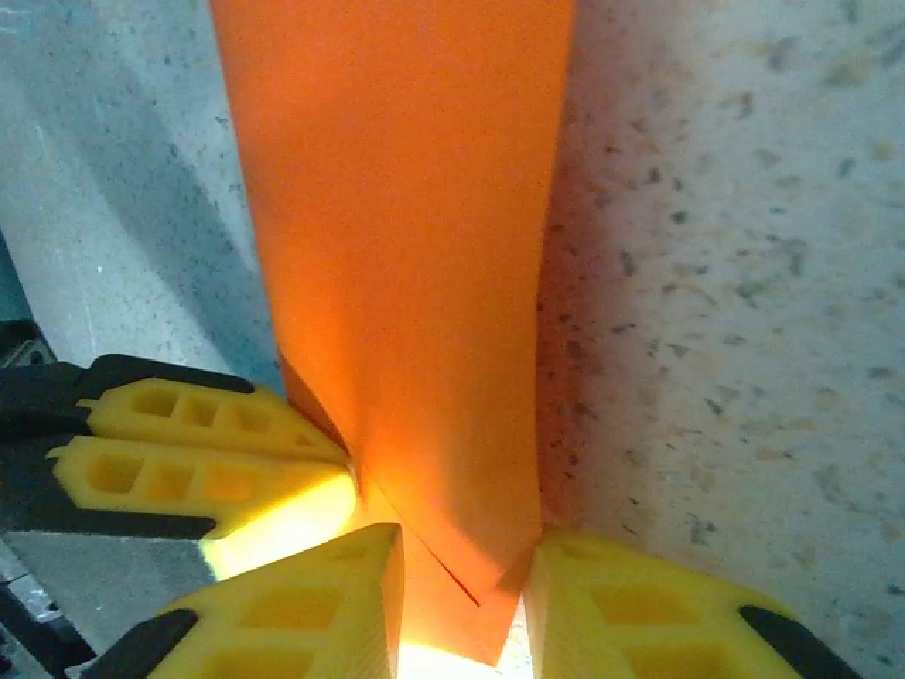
### Approach-axis distance from fingertips to the orange paper @ 398,120, please.
~3.0 cm.

### How far to the left or right of where the gripper is pointing is the orange paper @ 398,120?
1.1 cm left.

